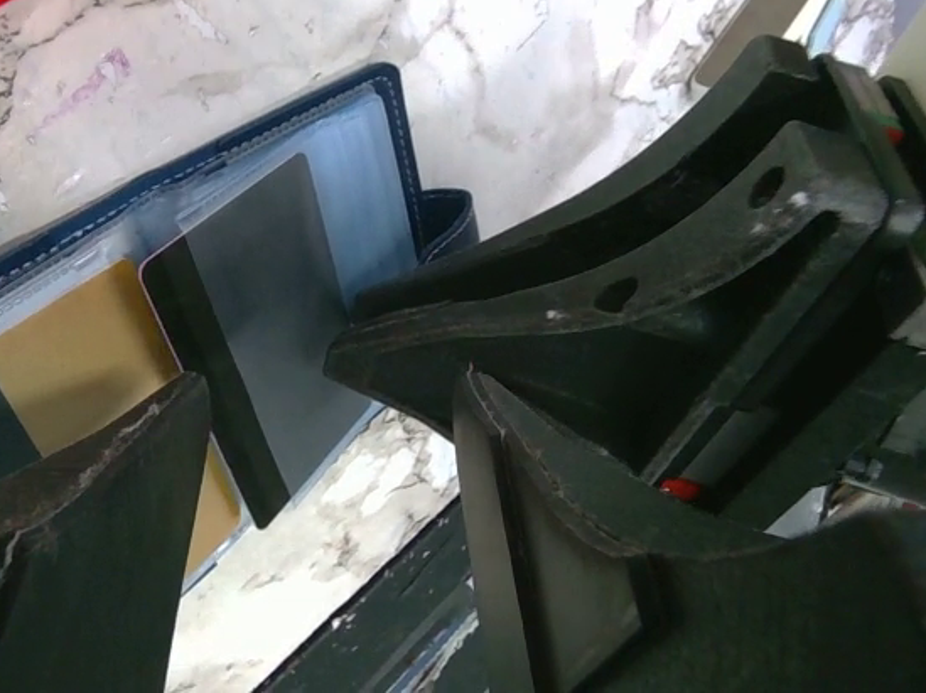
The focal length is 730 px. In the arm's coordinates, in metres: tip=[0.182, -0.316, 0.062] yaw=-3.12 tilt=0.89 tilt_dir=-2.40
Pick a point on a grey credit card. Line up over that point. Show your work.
Grey credit card: pixel (240, 280)
Going straight down, the gripper lands at: (233, 339)
Error right in the image ≈ 0.003 m
Error up in the image ≈ 0.015 m
Image right, in the arm's axes = (cos(yaw), sin(yaw)) = (cos(-3.12), sin(-3.12)) = (-1.000, -0.022)
Image up, in the arm's axes = (-sin(yaw), cos(yaw)) = (0.022, -1.000)
Move = error right × image right + error up × image up = 0.003 × (-1.000, -0.022) + 0.015 × (0.022, -1.000) = (-0.003, -0.015) m
Goal = tip + move = (0.182, -0.316) + (-0.003, -0.015) = (0.179, -0.331) m
Length of the move = √((-0.003)² + (-0.015)²) = 0.015 m
Already lined up (within 0.02 m)? 0.015 < 0.02, so yes
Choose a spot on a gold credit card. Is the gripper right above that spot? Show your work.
Gold credit card: pixel (66, 371)
Going straight down, the gripper lands at: (233, 339)
Error right in the image ≈ -0.038 m
Error up in the image ≈ 0.004 m
Image right, in the arm's axes = (cos(yaw), sin(yaw)) = (cos(-3.12), sin(-3.12)) = (-1.000, -0.022)
Image up, in the arm's axes = (-sin(yaw), cos(yaw)) = (0.022, -1.000)
Move = error right × image right + error up × image up = -0.038 × (-1.000, -0.022) + 0.004 × (0.022, -1.000) = (0.038, -0.003) m
Goal = tip + move = (0.182, -0.316) + (0.038, -0.003) = (0.220, -0.319) m
Length of the move = √(0.038² + (-0.003)²) = 0.038 m
Lined up (within 0.02 m)? 0.038 ≥ 0.02, so no
